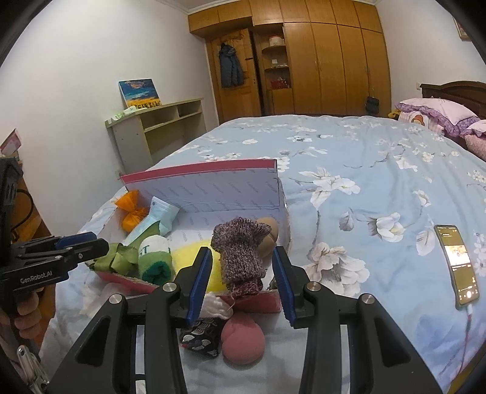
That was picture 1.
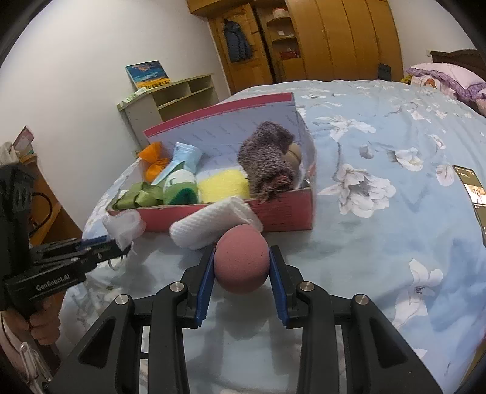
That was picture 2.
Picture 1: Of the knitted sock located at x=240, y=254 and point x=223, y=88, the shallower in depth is the knitted sock located at x=240, y=254.
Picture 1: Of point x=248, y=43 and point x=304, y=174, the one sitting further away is point x=248, y=43.
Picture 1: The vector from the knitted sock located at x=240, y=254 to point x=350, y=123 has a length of 1.1 m.
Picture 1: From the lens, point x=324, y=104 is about 2.3 m away.
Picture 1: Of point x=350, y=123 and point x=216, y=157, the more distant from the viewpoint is point x=350, y=123.
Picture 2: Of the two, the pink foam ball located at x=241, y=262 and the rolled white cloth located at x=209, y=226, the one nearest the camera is the pink foam ball.
